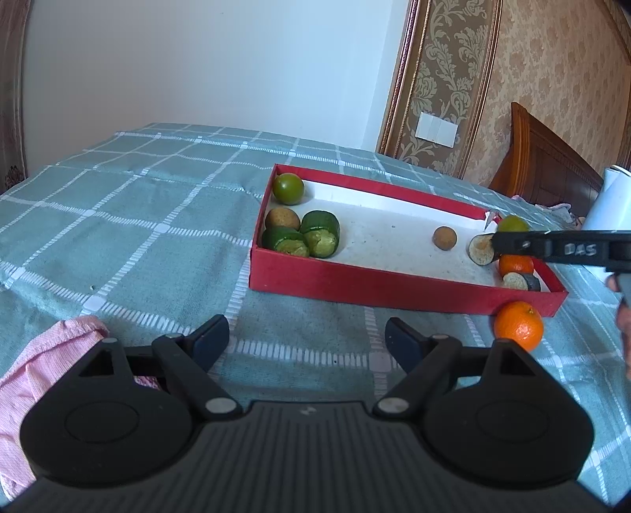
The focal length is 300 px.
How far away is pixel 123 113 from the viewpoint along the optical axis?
68.9 centimetres

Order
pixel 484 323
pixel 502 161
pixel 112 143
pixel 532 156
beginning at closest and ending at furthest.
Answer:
pixel 484 323, pixel 112 143, pixel 532 156, pixel 502 161

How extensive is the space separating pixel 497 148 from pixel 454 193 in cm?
79.3

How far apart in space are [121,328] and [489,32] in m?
1.252

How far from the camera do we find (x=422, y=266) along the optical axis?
10.20 inches

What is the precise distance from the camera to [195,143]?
477mm

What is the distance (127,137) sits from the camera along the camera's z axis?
46.8cm

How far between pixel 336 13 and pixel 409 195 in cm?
70.9

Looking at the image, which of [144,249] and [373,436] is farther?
[144,249]

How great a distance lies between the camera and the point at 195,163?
1.282ft

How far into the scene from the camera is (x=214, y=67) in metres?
0.692

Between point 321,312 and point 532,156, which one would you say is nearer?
point 321,312

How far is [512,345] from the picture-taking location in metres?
0.079

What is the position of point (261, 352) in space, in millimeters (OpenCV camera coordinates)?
(-25, 56, 152)

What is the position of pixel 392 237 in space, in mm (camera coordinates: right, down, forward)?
(89, -13, 296)

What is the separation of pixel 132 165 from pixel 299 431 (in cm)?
40.6

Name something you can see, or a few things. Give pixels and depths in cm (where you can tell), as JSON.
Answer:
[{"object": "pink towel", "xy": [43, 363]}, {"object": "checked cloth", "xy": [118, 221], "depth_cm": 22.9}]

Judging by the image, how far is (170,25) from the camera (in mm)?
586
